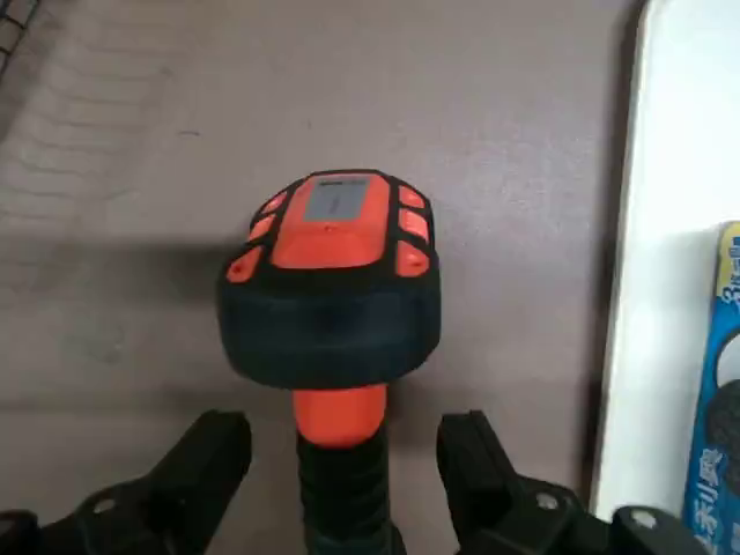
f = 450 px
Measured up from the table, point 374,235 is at 0.07 metres.
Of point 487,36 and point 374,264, point 487,36 is lower.
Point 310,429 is 0.08 metres above the table.
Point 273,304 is 0.09 metres above the table.
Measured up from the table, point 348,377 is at 0.09 metres.
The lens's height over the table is 0.21 metres.
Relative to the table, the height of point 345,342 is 0.09 metres.
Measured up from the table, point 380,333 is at 0.09 metres.
